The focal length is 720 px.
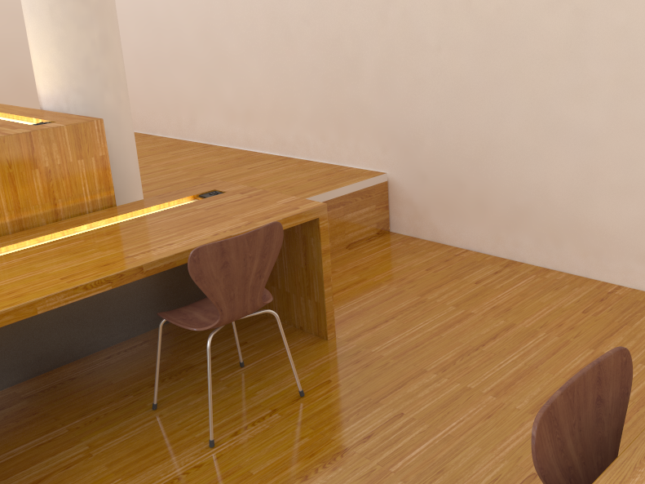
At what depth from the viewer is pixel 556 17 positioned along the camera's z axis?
3331 millimetres

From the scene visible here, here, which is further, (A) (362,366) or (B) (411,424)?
(A) (362,366)

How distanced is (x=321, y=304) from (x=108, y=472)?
43.5 inches

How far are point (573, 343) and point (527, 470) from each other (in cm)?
89

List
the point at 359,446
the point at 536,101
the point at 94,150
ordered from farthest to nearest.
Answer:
the point at 536,101 > the point at 94,150 > the point at 359,446

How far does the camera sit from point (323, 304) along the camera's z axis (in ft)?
10.2

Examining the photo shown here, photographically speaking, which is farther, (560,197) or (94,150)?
(560,197)

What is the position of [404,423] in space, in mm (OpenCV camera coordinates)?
(284, 622, 2507)

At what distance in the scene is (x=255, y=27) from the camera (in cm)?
490

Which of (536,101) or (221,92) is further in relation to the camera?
(221,92)

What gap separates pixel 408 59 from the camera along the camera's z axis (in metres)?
4.03

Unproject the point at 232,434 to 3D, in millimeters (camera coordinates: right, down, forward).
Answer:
(-307, 660, 2520)

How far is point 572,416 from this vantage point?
137cm

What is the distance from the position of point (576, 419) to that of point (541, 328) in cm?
178

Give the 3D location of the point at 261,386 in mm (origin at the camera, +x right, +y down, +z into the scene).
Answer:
(-235, 554, 2813)

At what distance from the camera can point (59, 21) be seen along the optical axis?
10.9ft

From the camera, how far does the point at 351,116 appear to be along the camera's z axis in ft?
14.7

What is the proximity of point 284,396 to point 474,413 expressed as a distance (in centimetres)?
70

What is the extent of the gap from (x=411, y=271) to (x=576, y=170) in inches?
38.5

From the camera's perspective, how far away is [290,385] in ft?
9.20

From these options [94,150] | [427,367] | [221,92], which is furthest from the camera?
[221,92]

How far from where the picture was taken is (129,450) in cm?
248

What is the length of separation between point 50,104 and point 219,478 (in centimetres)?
207
